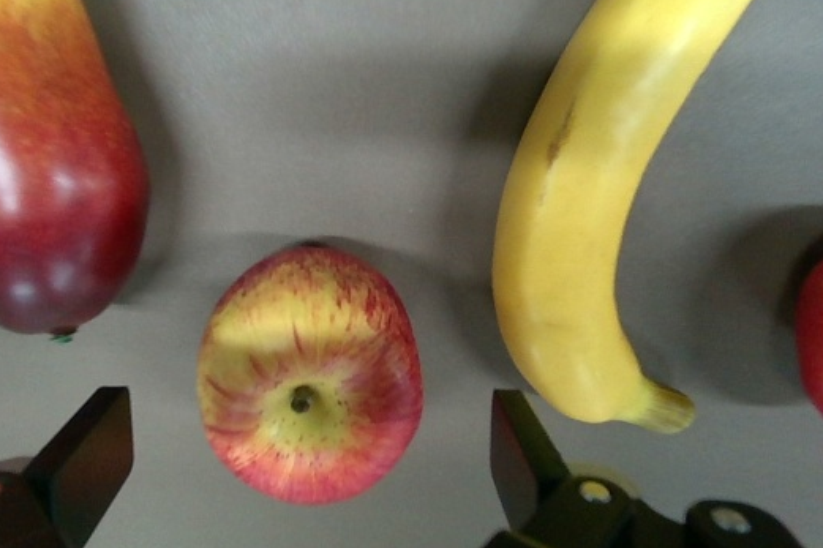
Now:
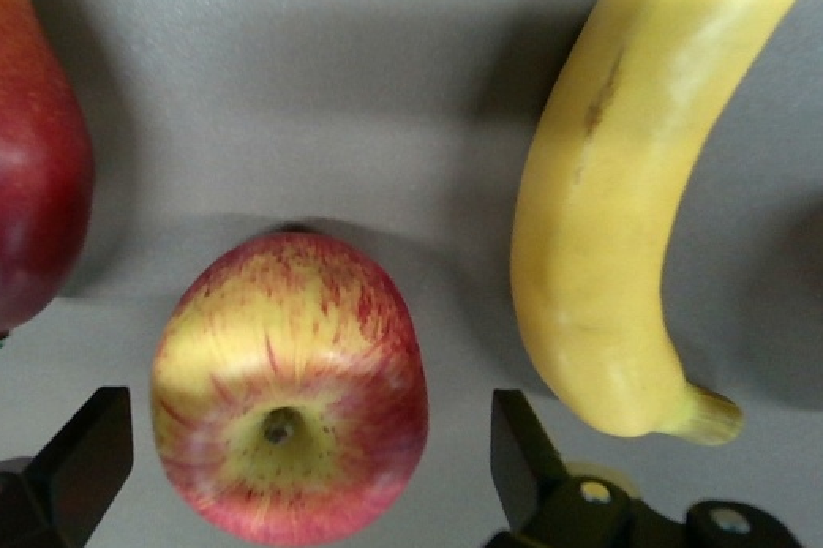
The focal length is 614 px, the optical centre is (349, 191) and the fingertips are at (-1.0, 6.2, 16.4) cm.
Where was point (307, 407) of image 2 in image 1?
[325, 383]
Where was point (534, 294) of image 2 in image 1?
[510, 297]
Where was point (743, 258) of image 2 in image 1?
[690, 271]
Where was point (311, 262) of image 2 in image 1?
[328, 270]
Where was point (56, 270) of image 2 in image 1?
[118, 278]
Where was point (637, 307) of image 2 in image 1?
[594, 308]
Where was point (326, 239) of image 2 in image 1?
[338, 252]
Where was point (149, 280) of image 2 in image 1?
[189, 287]
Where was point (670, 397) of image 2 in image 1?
[628, 388]
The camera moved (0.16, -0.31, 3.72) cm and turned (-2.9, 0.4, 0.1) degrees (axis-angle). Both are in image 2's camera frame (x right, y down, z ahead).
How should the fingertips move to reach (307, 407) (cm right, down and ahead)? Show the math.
In image 1: (325, 383)
Lens distortion: small
With the camera's turn undone = (325, 383) rotated by (2.9, -0.4, -0.1) degrees = (321, 349)
Disparity in y = 349 - 407 = -58 px
Pixels from centre = 349 - 191 = 158 px
Depth = (focal length * move down - pixels from centre * move ahead) / disparity = (614 * (-0.31) - 158 * 3.72) / (-58) = (-190.34 - 587.76) / (-58) = -778.1 / (-58) = 13.4 cm
Right of the camera = (x - centre x) * depth / focal length = (307 - 349) * 13.4 / 614 = -0.9 cm
Down from the camera = (y - centre y) * depth / focal length = (407 - 191) * 13.4 / 614 = 4.7 cm
Offset = (right, down, depth) - fingertips = (-0.9, 4.7, 13.4) - (-1.0, 6.2, 16.4) = (0.1, -1.5, -3.0) cm
Is that point where the fingertips would close? maybe
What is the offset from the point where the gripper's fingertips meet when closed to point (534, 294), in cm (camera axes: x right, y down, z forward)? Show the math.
In image 1: (510, 297)
Lens distortion: small
With the camera's turn undone = (510, 297) rotated by (2.9, -0.4, -0.1) degrees = (504, 265)
Disparity in x = 504 - 534 = -30 px
Pixels from centre = 504 - 349 = 155 px
Depth = (focal length * move right - pixels from centre * move ahead) / disparity = (614 * 0.16 - 155 * 3.72) / (-30) = (98.24 - 576.6) / (-30) = -478.36 / (-30) = 15.9 cm
Right of the camera = (x - centre x) * depth / focal length = (534 - 349) * 15.9 / 614 = 4.8 cm
Down from the camera = (y - centre y) * depth / focal length = (294 - 191) * 15.9 / 614 = 2.7 cm
Offset = (right, down, depth) - fingertips = (4.8, 2.7, 15.9) - (-1.0, 6.2, 16.4) = (5.8, -3.5, -0.5) cm
Is that point where the fingertips would close? no
